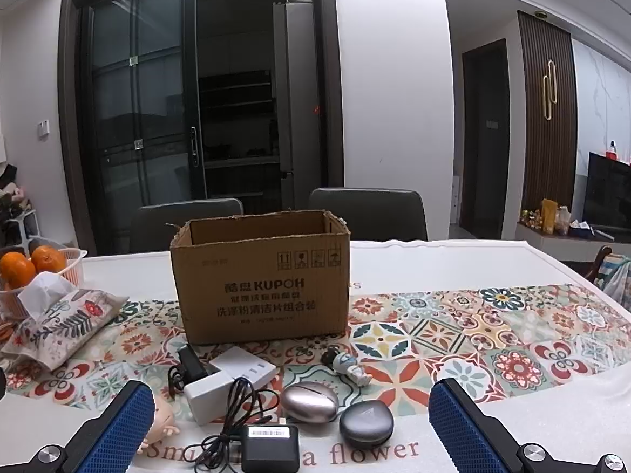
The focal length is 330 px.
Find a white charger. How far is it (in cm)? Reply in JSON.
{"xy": [207, 396], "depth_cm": 32.0}
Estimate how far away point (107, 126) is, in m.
1.539
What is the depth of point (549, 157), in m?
2.069
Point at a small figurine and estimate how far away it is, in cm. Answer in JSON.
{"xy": [347, 366], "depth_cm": 38.1}
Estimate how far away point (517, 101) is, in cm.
203.2
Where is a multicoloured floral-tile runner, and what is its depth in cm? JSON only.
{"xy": [474, 336], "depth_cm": 44.5}
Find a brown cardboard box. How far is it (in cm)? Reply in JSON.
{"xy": [264, 277], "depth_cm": 42.0}
